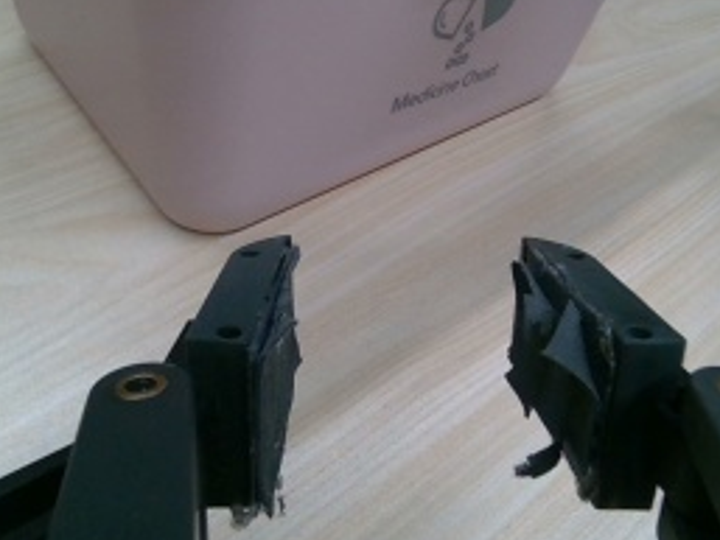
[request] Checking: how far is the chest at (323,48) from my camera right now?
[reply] 16.3 cm
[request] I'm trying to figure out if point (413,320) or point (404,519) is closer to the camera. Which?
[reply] point (404,519)
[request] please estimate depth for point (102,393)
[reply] 7.0 cm
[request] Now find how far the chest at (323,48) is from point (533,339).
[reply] 10.4 cm
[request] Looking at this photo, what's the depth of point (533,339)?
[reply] 9.6 cm
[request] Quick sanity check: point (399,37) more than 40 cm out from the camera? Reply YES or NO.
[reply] NO
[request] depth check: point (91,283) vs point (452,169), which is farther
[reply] point (452,169)
